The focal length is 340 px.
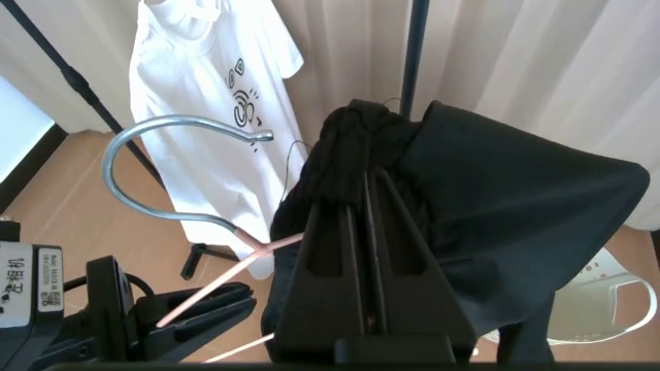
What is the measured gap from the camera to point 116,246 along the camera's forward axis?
139.8 centimetres

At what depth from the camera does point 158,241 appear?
55.27 inches

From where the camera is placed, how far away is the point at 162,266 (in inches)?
52.87

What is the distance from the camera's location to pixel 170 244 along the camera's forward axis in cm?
139.2

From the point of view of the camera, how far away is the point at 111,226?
1.451 metres

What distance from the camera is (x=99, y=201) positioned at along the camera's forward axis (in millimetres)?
1523
